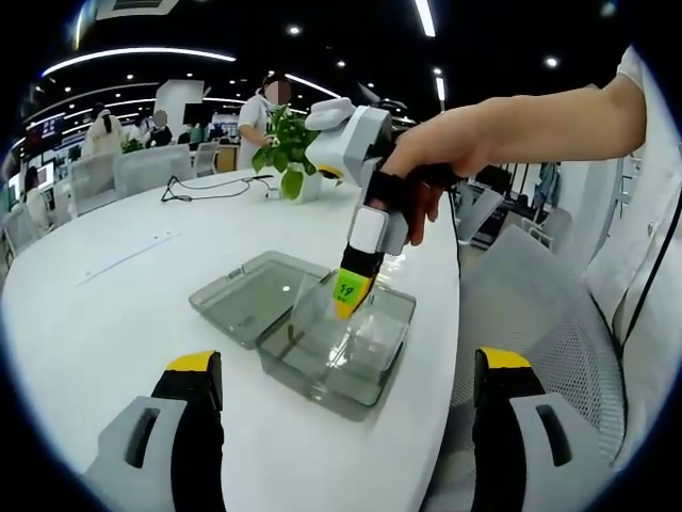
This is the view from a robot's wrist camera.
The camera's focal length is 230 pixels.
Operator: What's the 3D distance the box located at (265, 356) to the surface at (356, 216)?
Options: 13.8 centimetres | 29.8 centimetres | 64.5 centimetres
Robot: 13.8 centimetres
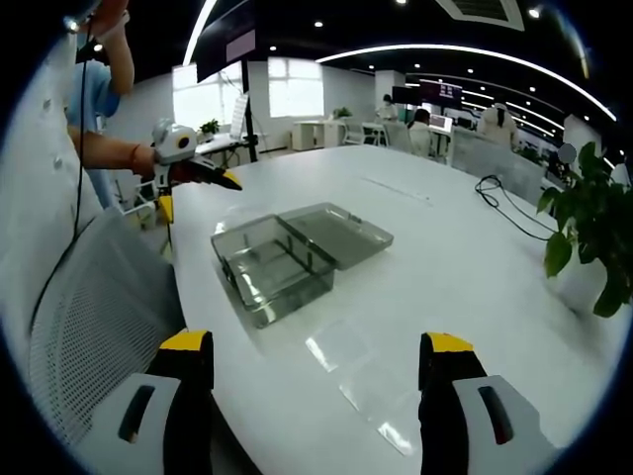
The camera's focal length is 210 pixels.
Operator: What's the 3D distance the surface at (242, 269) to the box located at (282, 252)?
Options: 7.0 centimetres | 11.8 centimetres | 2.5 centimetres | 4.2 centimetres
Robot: 7.0 centimetres
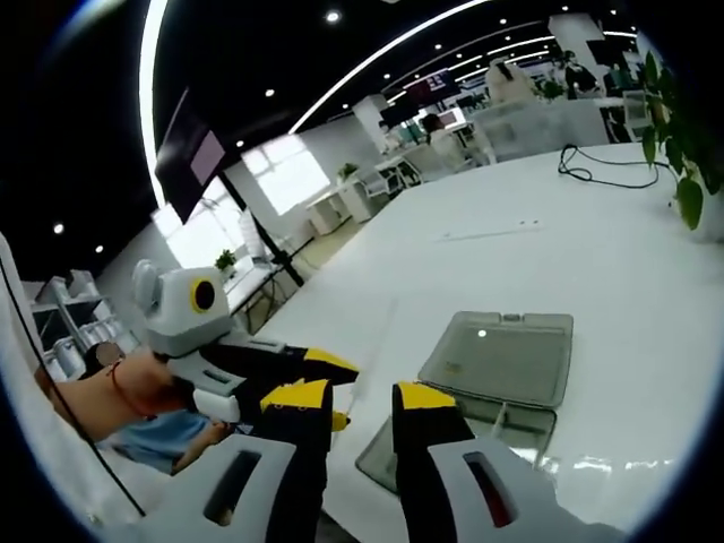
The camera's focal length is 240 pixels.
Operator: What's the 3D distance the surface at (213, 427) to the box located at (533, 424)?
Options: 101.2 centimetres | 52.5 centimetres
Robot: 101.2 centimetres
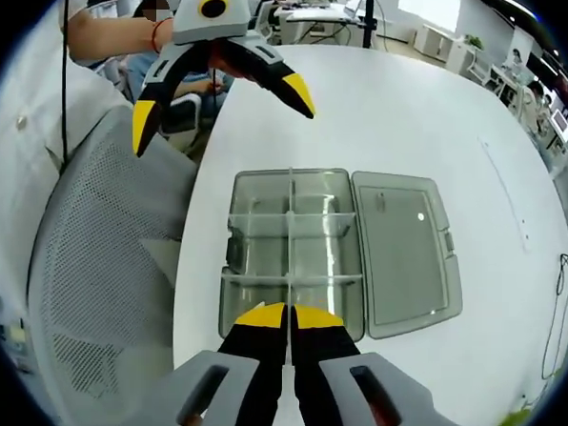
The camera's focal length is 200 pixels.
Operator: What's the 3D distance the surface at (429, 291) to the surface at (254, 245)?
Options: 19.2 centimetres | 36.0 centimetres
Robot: 19.2 centimetres
